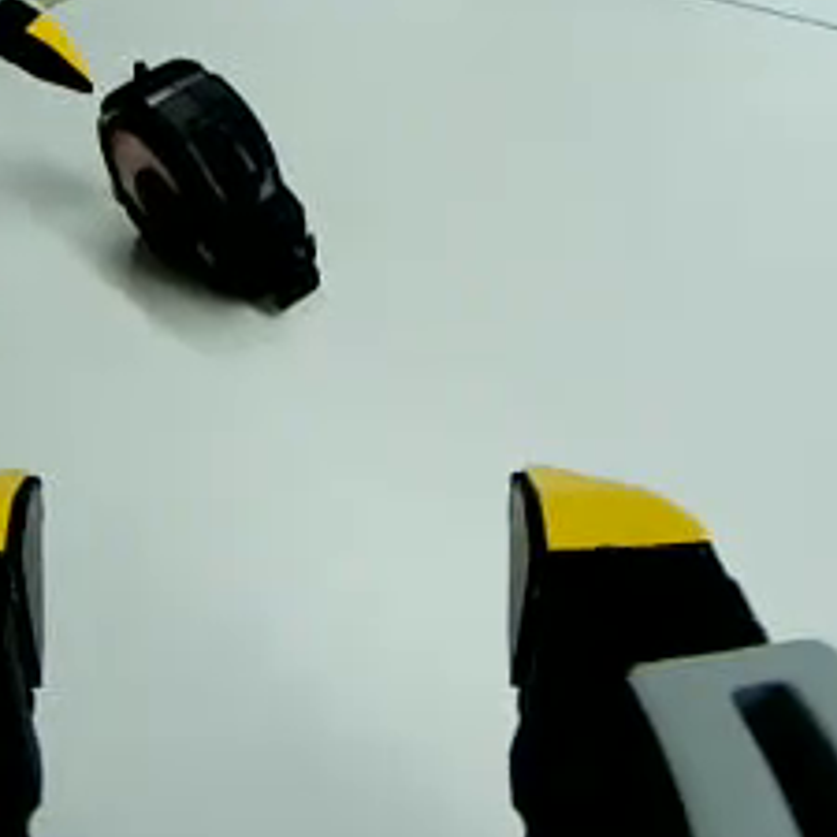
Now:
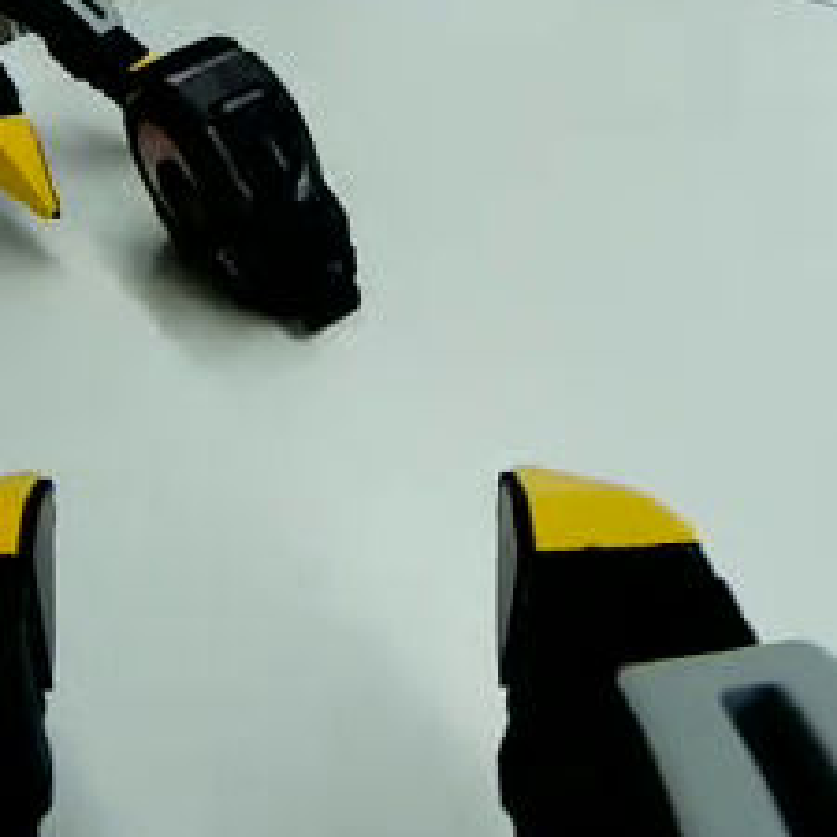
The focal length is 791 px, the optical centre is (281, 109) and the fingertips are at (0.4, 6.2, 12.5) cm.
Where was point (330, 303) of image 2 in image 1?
[294, 284]
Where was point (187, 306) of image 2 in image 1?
[164, 295]
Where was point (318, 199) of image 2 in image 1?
[279, 195]
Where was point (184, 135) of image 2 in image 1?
[164, 149]
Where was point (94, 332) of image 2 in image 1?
[83, 325]
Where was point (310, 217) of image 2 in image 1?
[273, 212]
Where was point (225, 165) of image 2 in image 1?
[202, 173]
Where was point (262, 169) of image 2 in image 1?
[233, 174]
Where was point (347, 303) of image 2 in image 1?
[309, 283]
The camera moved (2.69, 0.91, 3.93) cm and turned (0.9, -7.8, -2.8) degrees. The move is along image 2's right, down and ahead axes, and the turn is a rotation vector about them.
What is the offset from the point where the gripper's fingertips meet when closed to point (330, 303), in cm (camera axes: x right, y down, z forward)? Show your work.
Same point in image 1: (294, 284)
Lens distortion: small
With the camera's turn undone = (294, 284) rotated by (-0.9, 7.8, 2.8) degrees = (394, 302)
Disparity in x = 394 - 330 = 64 px
Pixels from centre = 394 - 281 = 113 px
Depth = (focal length × move right - pixels from centre × move ahead) / disparity = (791 × 2.69 - 113 × 3.93) / 64 = (2127.79 - 444.09) / 64 = 1683.7 / 64 = 26.3 cm
Right of the camera = (x - centre x) × depth / focal length = (330 - 281) × 26.3 / 791 = 1.6 cm
Down from the camera = (y - centre y) × depth / focal length = (303 - 109) × 26.3 / 791 = 6.5 cm
Offset = (right, down, depth) - fingertips = (1.6, 6.5, 26.3) - (0.4, 6.2, 12.5) = (1.2, 0.3, 13.8) cm
Between the fingers? no
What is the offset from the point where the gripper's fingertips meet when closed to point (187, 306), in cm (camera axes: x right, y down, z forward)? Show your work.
Same point in image 1: (164, 295)
Lens distortion: small
With the camera's turn undone = (164, 295) rotated by (-0.9, 7.8, 2.8) degrees = (263, 303)
Disparity in x = 263 - 187 = 76 px
Pixels from centre = 263 - 281 = -18 px
Depth = (focal length × move right - pixels from centre × move ahead) / disparity = (791 × 2.69 - (-18) × 3.93) / 76 = (2127.79 - (-70.74)) / 76 = 2198.53 / 76 = 28.9 cm
Right of the camera ≈ -3.5 cm
Down from the camera ≈ 7.4 cm
Offset = (right, down, depth) - fingertips = (-3.5, 7.4, 28.9) - (0.4, 6.2, 12.5) = (-3.9, 1.2, 16.4) cm
Between the fingers? no
